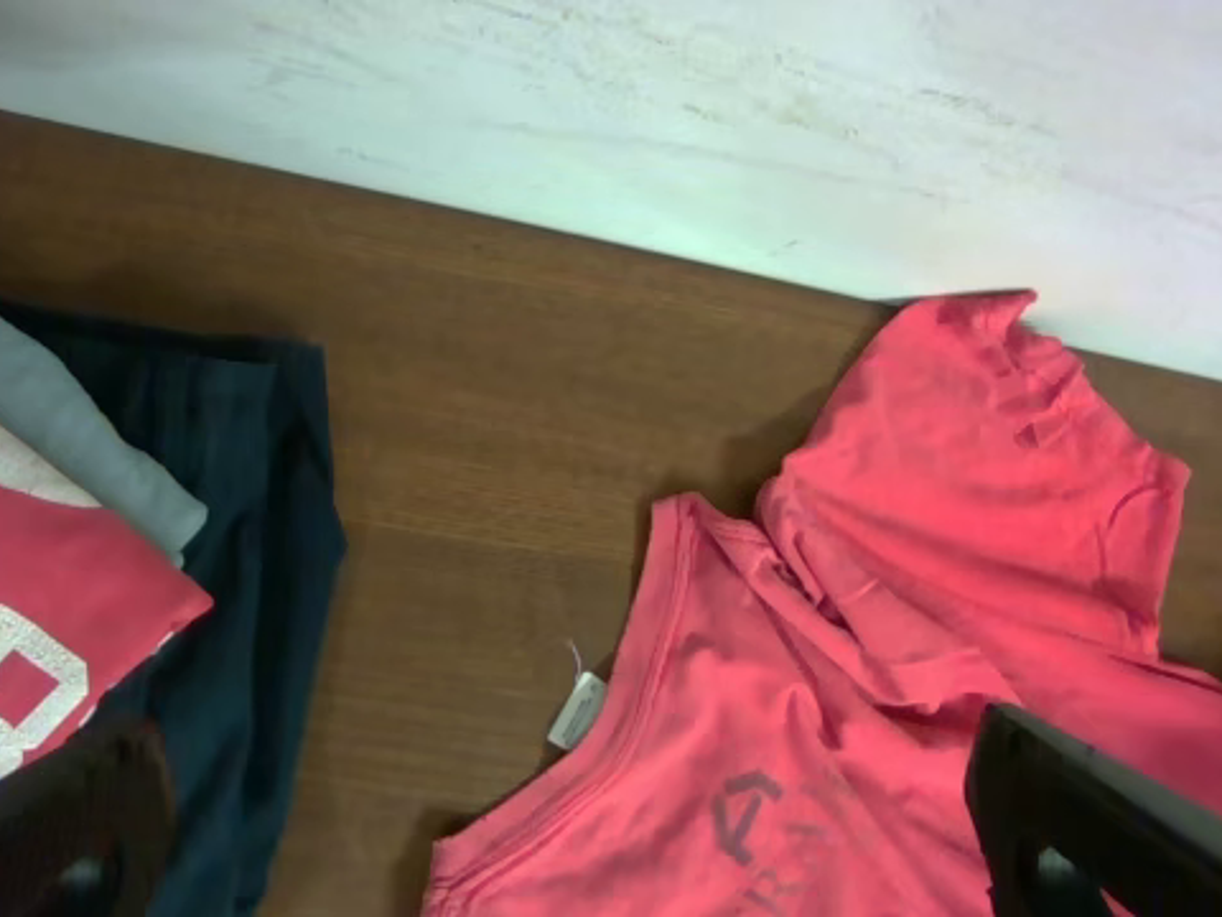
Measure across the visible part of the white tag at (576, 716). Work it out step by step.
Physical size ≈ 3.1 cm
Opposite edges: (561, 745), (598, 678)
Size in the image = √((598 − 561)² + (745 − 678)²) = 77 px
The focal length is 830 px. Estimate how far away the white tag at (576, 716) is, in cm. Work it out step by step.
Distance = focal length × physical size / size in the image = 830 × 3.1 / 77 = 33.4 cm
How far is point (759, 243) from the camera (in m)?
0.374
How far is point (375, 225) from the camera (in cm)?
36.1
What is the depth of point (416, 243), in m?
0.364
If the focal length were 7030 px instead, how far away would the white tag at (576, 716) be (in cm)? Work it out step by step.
Distance = focal length × physical size / size in the image = 7030 × 3.1 / 77 = 283.0 cm
